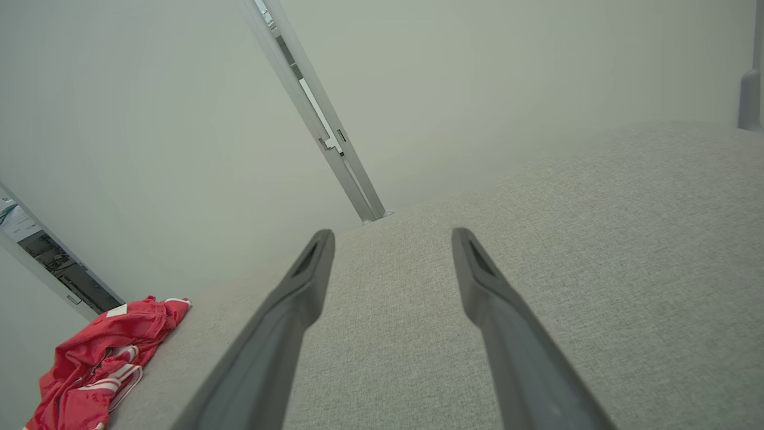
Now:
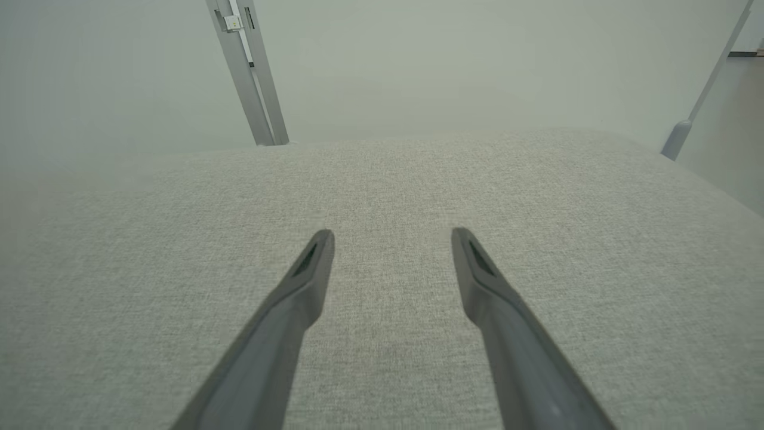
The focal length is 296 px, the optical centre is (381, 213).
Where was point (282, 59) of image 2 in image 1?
[367, 153]
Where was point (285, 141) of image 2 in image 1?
[382, 211]
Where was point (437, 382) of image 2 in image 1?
[553, 318]
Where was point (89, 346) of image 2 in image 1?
[344, 347]
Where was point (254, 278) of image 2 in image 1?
[419, 292]
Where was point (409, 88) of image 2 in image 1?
[468, 139]
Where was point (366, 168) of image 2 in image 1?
[461, 211]
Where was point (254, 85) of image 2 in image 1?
[352, 177]
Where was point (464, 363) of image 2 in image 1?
[568, 305]
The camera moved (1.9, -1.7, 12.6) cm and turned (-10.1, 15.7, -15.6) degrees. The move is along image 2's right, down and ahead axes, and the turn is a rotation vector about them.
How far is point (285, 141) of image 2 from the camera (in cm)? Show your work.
Match in image 1: (382, 211)
Lens distortion: small
With the camera's turn undone = (382, 211) rotated by (10.1, -15.7, 15.6) degrees = (307, 146)
Disparity in x = 307 - 285 = 22 px
Pixels from centre = 307 - 381 = -74 px
Depth = (focal length × move right - pixels from centre × move ahead) / disparity = (296 × 1.9 - (-74) × 12.6) / 22 = (562.4 - (-932.4)) / 22 = 1494.8 / 22 = 67.9 cm
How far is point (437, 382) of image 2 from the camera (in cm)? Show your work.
Match in image 1: (553, 318)
Lens distortion: small
With the camera's turn undone = (553, 318) rotated by (10.1, -15.7, 15.6) degrees = (430, 281)
Disparity in y = 281 - 382 = -101 px
Pixels from centre = 281 - 213 = 68 px
Depth = (focal length × move down - pixels from centre × move ahead) / disparity = (296 × (-1.7) - 68 × 12.6) / (-101) = (-503.2 - 856.8) / (-101) = -1360 / (-101) = 13.5 cm
